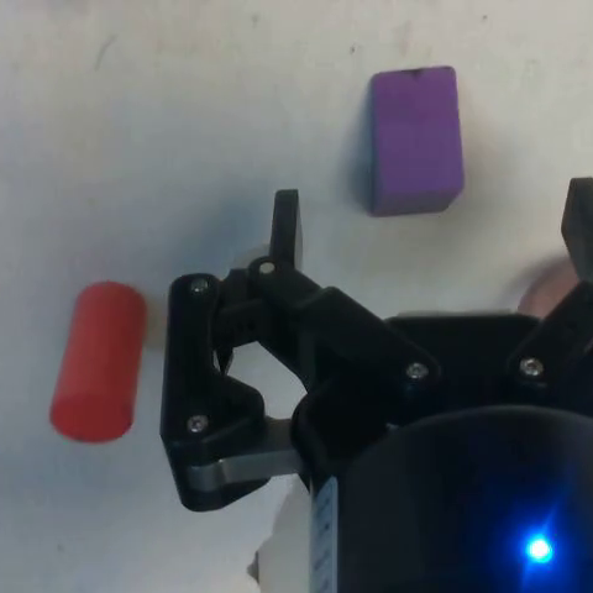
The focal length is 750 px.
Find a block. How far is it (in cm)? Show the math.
Location: (414, 101)
Opposite edges: (409, 71), (418, 213)
Size in the image = sqrt((418 - 409)^2 + (213 - 71)^2) = 142 px
Real size: about 5.2 cm
Depth = focal length * real size / size in the image = 750 * 5.2 / 142 = 27.5 cm
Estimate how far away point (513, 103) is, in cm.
26.7
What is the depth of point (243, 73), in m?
0.253
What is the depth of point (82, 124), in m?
0.261
